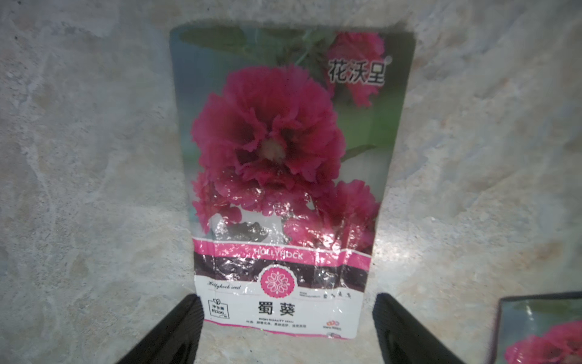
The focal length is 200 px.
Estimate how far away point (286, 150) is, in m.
0.112
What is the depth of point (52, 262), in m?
0.157
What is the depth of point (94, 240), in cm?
14.6
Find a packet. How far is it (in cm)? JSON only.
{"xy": [289, 100], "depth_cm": 10.4}
